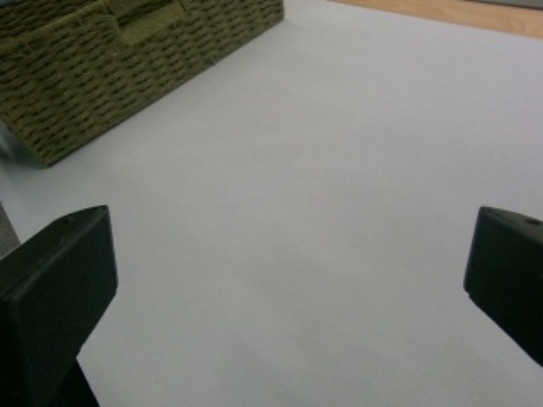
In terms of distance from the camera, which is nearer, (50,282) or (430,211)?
(50,282)

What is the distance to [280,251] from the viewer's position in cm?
27.7

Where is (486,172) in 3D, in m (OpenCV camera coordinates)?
(0.165, -0.024, 0.291)

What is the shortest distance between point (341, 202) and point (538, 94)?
0.685ft

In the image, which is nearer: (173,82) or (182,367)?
(182,367)

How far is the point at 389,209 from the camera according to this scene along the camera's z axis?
0.931 feet

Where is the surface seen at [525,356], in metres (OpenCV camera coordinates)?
(0.138, 0.084, 0.206)

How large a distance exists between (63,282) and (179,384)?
0.188 m

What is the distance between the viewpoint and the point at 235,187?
32.7 cm

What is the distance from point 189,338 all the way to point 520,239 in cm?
21.3

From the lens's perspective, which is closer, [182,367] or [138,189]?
[182,367]

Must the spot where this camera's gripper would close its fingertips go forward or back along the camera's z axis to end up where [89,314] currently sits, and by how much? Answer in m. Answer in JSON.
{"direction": "back", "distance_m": 0.036}

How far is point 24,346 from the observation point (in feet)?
0.186

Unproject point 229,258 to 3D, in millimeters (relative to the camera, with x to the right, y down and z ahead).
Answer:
(-32, 42, 281)

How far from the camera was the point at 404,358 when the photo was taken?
21.5cm

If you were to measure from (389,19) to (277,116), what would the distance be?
0.713ft

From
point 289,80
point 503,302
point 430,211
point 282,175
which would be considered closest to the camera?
point 503,302

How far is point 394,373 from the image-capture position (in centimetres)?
21.1

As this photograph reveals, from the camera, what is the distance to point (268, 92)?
410mm

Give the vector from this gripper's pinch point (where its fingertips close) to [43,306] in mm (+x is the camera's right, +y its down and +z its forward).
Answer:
(-43, 11, -51)

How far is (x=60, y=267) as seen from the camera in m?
0.067

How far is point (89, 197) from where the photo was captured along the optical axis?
352 millimetres

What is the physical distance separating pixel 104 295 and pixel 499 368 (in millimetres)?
213

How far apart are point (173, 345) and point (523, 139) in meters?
0.311

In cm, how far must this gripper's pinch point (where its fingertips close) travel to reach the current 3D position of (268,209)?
19.2

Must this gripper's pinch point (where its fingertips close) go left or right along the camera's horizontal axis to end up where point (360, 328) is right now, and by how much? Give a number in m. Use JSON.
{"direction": "right", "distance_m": 0.051}

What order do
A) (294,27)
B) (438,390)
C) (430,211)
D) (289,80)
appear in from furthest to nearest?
(294,27), (289,80), (430,211), (438,390)
